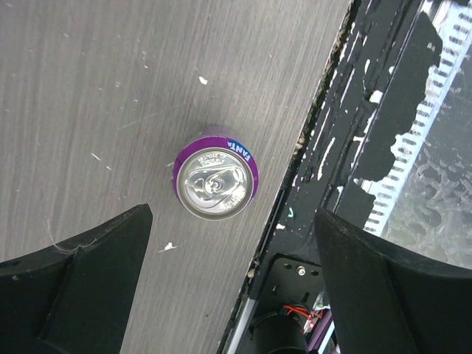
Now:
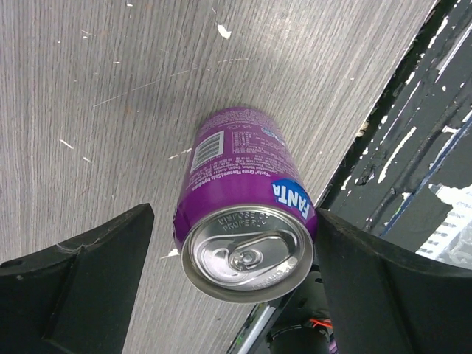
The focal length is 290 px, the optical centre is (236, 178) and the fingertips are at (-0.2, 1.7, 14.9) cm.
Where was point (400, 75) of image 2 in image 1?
[317, 104]
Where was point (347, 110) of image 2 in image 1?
[287, 127]
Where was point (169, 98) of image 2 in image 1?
[169, 123]
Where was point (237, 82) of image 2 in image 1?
[213, 111]
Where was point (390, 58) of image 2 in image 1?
[308, 93]
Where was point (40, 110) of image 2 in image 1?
[81, 133]
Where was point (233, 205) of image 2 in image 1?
[204, 148]
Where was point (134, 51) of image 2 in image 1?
[147, 94]
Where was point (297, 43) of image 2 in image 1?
[248, 86]
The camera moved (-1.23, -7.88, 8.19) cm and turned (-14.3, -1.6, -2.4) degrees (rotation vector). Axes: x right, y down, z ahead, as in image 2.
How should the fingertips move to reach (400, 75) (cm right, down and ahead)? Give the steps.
Match in image 1: (317, 104)
Lens distortion: small
With the camera's turn undone = (317, 104) rotated by (14.3, 1.6, 2.4) degrees = (340, 23)
Disparity in x = 340 − 400 = -60 px
Pixels from centre = 340 − 236 = 104 px
Depth = (focal length × move right − pixels from centre × move ahead) / disparity = (290 × (-1.23) − 104 × 8.19) / (-60) = (-356.7 − 851.76) / (-60) = -1208.46 / (-60) = 20.1 cm
Right of the camera ≈ 11.6 cm
Down from the camera ≈ -7.3 cm
From the fingertips = (right, down, depth) − fingertips = (11.6, -7.3, 20.1) − (-0.2, 1.7, 14.9) = (11.8, -9.0, 5.2) cm
Between the fingers? no
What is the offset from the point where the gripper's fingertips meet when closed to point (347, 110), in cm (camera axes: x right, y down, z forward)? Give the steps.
Match in image 1: (287, 127)
Lens distortion: small
With the camera's turn undone = (287, 127) rotated by (14.3, 1.6, 2.4) degrees = (304, 49)
Disparity in y = 49 − 110 = -61 px
Pixels from centre = 49 − 178 = -129 px
Depth = (focal length × move down − pixels from centre × move ahead) / disparity = (290 × (-7.88) − (-129) × 8.19) / (-61) = (-2285.2 − (-1056.51)) / (-61) = -1228.69 / (-61) = 20.1 cm
Right of the camera = (x − centre x) × depth / focal length = (347 − 236) × 20.1 / 290 = 7.7 cm
Down from the camera = (y − centre y) × depth / focal length = (110 − 178) × 20.1 / 290 = -4.7 cm
From the fingertips = (right, down, depth) − fingertips = (7.7, -4.7, 20.1) − (-0.2, 1.7, 14.9) = (7.9, -6.4, 5.2) cm
Between the fingers? no
